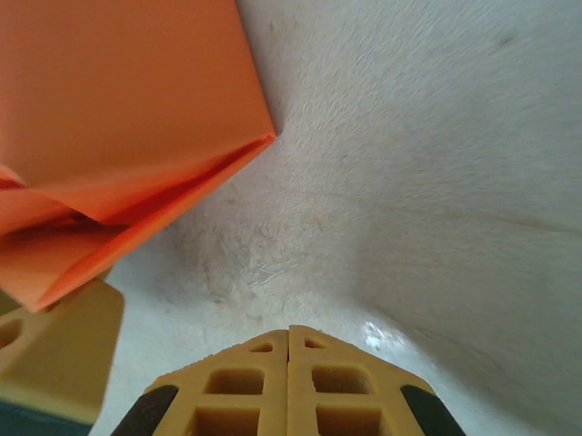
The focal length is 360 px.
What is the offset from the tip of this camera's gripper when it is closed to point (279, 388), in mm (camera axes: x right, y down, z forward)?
(-2, -3, -30)

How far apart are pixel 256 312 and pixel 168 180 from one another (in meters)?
0.064

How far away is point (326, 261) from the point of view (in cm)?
10.6

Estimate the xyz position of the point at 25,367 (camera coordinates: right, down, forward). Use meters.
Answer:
(-0.069, 0.040, 0.093)

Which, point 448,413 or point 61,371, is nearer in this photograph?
point 448,413

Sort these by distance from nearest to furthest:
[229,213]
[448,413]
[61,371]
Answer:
1. [448,413]
2. [61,371]
3. [229,213]

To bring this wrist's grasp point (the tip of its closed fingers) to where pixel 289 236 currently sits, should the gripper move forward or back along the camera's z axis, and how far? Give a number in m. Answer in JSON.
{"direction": "forward", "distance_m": 0.020}

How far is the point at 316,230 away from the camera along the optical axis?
0.106 meters

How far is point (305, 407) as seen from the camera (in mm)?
58

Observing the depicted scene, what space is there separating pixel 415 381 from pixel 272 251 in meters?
0.065

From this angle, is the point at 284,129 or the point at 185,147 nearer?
the point at 185,147

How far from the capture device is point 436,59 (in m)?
0.075

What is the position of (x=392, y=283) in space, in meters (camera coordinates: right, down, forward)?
(0.027, 0.018, 0.093)

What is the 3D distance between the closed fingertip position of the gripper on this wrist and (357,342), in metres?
0.023

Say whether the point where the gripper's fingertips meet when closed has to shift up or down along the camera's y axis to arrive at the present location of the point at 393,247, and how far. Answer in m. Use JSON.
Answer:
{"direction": "up", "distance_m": 0.026}

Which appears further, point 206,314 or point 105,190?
point 206,314

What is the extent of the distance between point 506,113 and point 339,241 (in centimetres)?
5.1

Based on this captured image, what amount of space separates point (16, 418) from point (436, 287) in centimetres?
11.3

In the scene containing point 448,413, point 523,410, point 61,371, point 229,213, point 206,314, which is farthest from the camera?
point 206,314

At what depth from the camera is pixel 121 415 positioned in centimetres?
26.2

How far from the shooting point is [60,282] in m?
0.094

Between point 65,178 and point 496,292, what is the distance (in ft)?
0.301

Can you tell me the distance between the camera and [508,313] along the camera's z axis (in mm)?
76

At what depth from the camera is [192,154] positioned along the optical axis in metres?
0.087

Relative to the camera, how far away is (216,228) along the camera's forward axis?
0.451ft

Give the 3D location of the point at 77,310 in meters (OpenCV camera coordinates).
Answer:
(-0.064, 0.029, 0.108)

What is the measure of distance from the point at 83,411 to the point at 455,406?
0.104 metres
